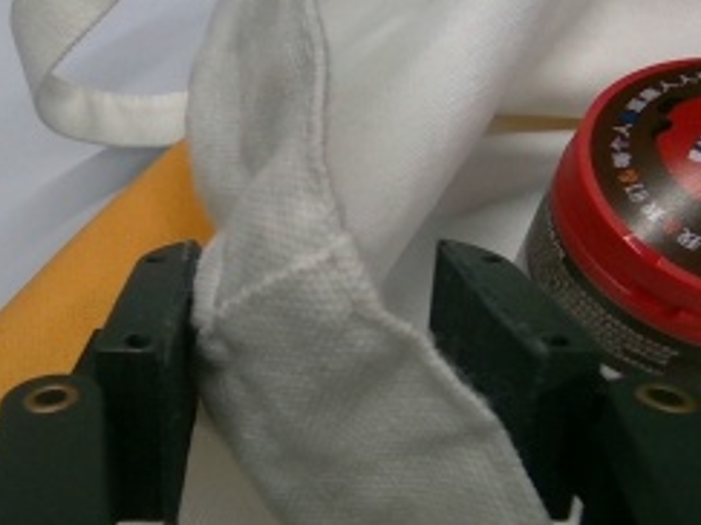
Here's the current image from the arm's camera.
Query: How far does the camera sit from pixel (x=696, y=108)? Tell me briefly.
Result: Roughly 14.0 cm.
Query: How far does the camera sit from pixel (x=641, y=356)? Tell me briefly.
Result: Roughly 14.2 cm.
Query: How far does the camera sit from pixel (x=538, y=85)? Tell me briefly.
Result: Roughly 19.9 cm.
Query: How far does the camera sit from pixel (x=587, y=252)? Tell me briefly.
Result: Roughly 13.5 cm.
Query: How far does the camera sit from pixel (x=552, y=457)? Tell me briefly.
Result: Roughly 8.0 cm.
